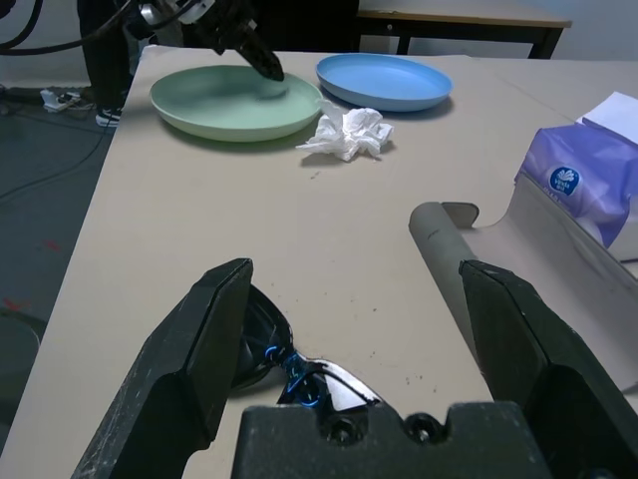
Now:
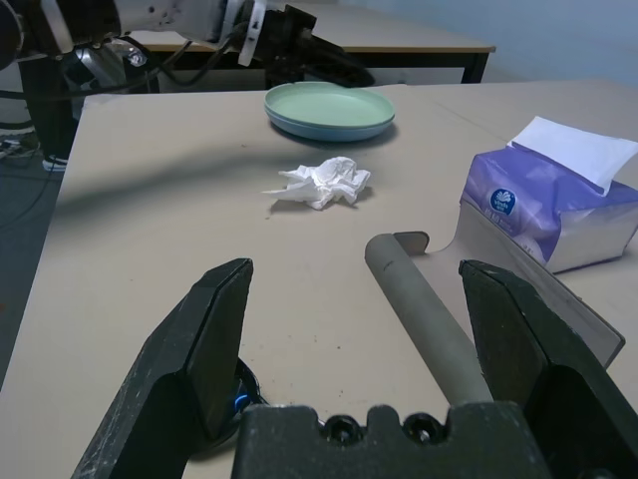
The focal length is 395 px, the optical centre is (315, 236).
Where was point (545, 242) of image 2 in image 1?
[608, 227]
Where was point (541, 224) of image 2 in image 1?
[606, 207]
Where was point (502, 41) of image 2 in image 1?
[579, 19]
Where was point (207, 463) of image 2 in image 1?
[235, 402]
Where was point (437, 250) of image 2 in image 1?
[485, 226]
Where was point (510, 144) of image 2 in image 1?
[580, 120]
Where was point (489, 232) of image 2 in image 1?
[547, 209]
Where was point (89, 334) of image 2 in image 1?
[132, 270]
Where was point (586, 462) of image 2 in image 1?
on the gripper
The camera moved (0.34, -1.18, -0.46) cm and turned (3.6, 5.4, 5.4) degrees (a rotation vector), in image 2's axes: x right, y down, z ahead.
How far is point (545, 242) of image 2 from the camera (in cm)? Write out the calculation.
Match in image 1: (608, 227)
Lens distortion: small
Corrected for the turn = (608, 227) rotated by (-3.6, -5.4, -5.4) degrees = (553, 227)
Disparity in y = 227 - 242 = -15 px
Pixels from centre = 227 - 236 = -9 px
Depth = (focal length · move down - pixels from centre · move ahead) / disparity = (395 · (-1.18) - (-9) · (-0.46)) / (-15) = (-466.1 - 4.14) / (-15) = -470.24 / (-15) = 31.3 cm
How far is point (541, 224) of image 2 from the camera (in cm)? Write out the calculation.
Match in image 1: (606, 207)
Lens distortion: small
Corrected for the turn = (606, 207) rotated by (-3.6, -5.4, -5.4) degrees = (549, 209)
Disparity in y = 209 - 224 = -15 px
Pixels from centre = 209 - 236 = -27 px
Depth = (focal length · move down - pixels from centre · move ahead) / disparity = (395 · (-1.18) - (-27) · (-0.46)) / (-15) = (-466.1 - 12.42) / (-15) = -478.52 / (-15) = 31.9 cm
